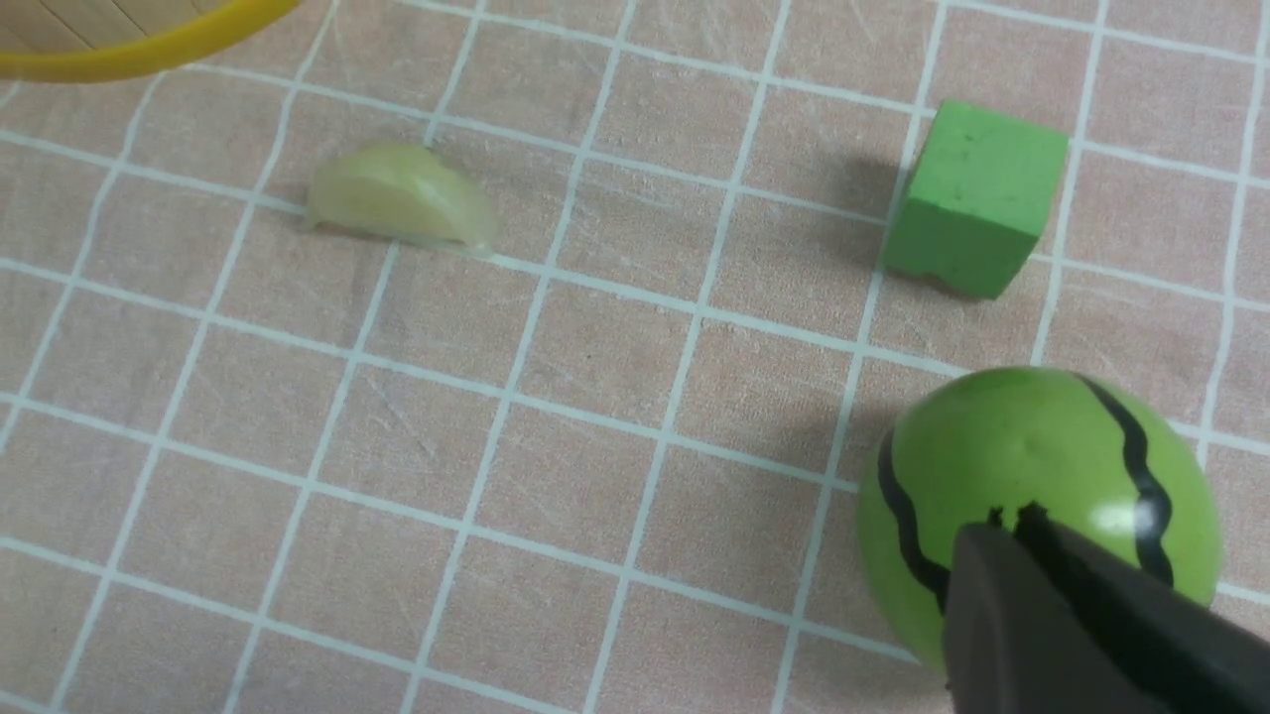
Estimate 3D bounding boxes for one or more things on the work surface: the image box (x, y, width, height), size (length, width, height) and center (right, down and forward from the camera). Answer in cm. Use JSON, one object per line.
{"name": "green cube", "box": [883, 100, 186, 199], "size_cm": [4.1, 3.5, 3.9], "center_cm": [9.2, -4.2, 24.9]}
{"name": "pale green wedge", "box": [306, 143, 194, 114], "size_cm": [5.5, 2.3, 2.7], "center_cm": [-6.9, -4.8, 27.1]}

